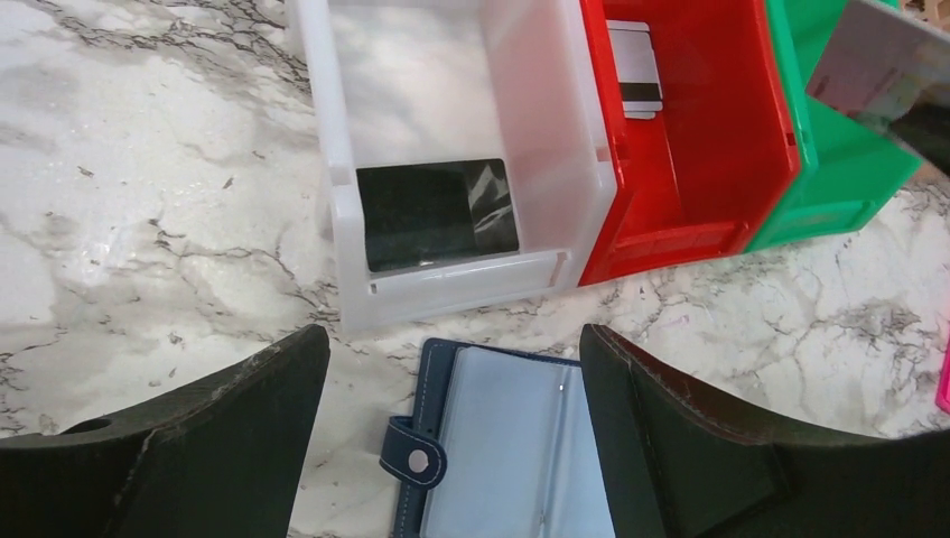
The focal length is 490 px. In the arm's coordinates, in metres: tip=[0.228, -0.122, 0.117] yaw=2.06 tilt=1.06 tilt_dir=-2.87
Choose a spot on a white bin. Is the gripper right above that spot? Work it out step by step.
White bin: pixel (453, 79)
Where the gripper would land: (388, 339)
Offset right in the image ~ 0.031 m
Offset up in the image ~ 0.145 m
Image right, in the arm's axes = (cos(yaw), sin(yaw)) = (cos(2.06), sin(2.06)) = (-0.470, 0.883)
Image up, in the arm's axes = (-sin(yaw), cos(yaw)) = (-0.883, -0.470)
Move = offset right * image right + offset up * image up = 0.031 * (-0.470, 0.883) + 0.145 * (-0.883, -0.470) = (-0.143, -0.041) m
New position = tip + move = (0.228, -0.122) + (-0.143, -0.041) = (0.085, -0.163) m
Length of the move = sqrt((-0.143)**2 + (-0.041)**2) = 0.149 m
Lined up (within 0.02 m)? 0.149 >= 0.02, so no
